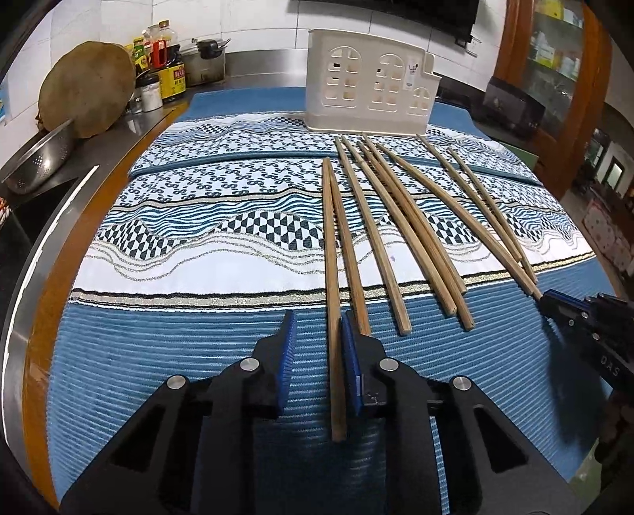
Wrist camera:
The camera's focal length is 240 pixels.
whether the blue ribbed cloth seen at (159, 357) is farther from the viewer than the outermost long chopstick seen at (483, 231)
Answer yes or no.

no

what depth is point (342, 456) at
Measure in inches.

approx. 3.4 inches

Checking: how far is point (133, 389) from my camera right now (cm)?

approx. 9.0 centimetres

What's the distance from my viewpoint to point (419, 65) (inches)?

approx. 9.2 inches

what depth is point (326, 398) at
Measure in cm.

approx. 10.5 centimetres

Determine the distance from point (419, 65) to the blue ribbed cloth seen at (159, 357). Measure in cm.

approx. 40.3 centimetres

